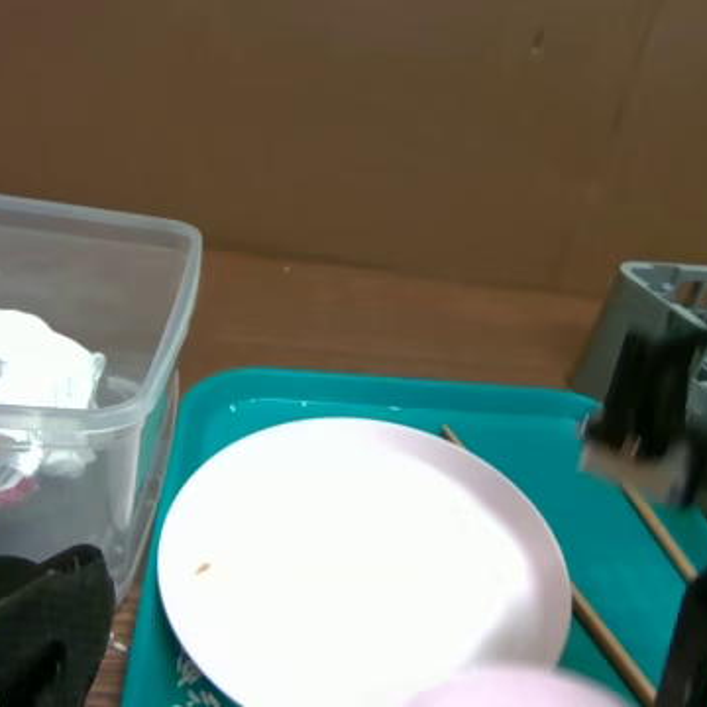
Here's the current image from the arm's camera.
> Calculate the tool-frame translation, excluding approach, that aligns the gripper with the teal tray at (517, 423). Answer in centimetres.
right: 6.7; down: 16.4
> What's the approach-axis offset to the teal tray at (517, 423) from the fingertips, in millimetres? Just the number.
306
